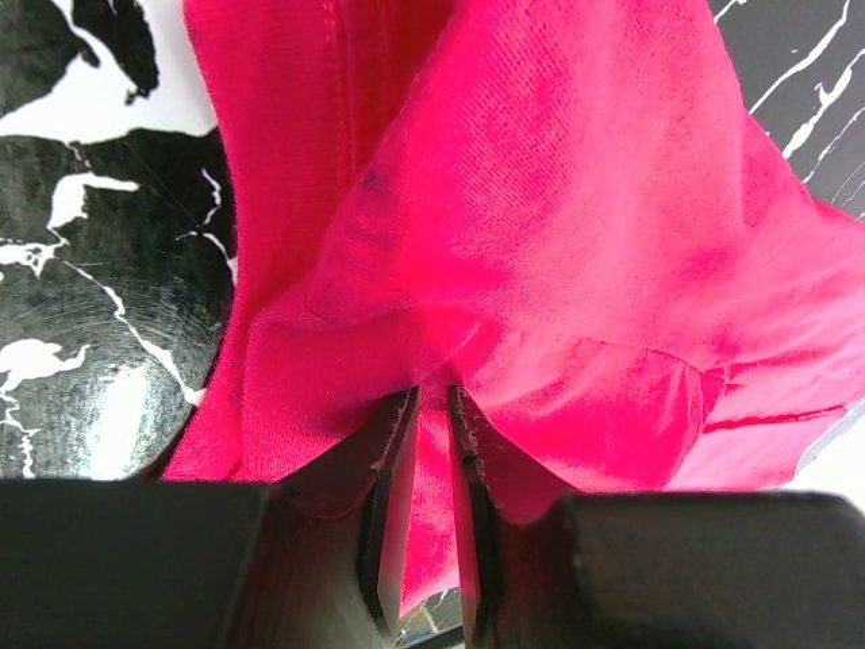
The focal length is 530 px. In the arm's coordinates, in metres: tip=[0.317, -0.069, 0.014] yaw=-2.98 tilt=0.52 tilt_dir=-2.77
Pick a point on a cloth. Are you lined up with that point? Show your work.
Cloth: pixel (521, 202)
Where the gripper would land: (427, 397)
Offset right in the picture ≈ 0.019 m
Offset up in the picture ≈ 0.061 m
Picture right, in the arm's axes = (cos(yaw), sin(yaw)) = (cos(-2.98), sin(-2.98)) = (-0.987, -0.161)
Picture up, in the arm's axes = (-sin(yaw), cos(yaw)) = (0.161, -0.987)
Move = offset right × picture right + offset up × picture up = 0.019 × (-0.987, -0.161) + 0.061 × (0.161, -0.987) = (-0.009, -0.063) m
New position = tip + move = (0.317, -0.069) + (-0.009, -0.063) = (0.308, -0.132) m
Length of the move = √((-0.009)² + (-0.063)²) = 0.064 m
Lined up (within 0.02 m)? 0.064 ≥ 0.02, so no
